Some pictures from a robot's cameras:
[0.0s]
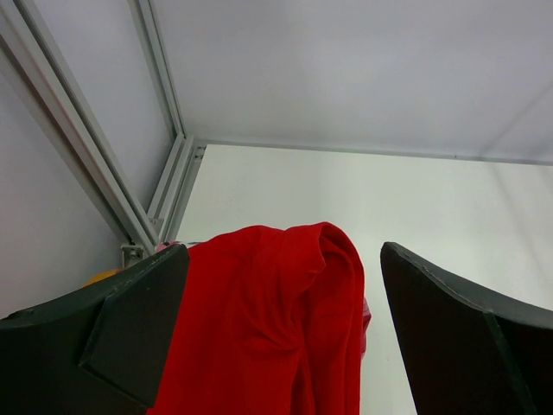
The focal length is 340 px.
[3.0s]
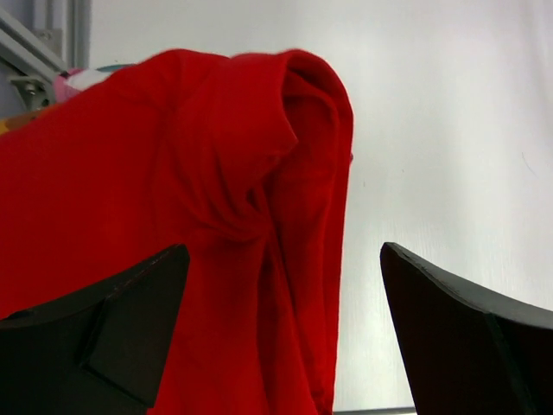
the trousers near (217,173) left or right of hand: left
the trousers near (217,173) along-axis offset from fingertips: 0.014 m
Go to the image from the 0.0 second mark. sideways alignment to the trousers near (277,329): left 0.004 m
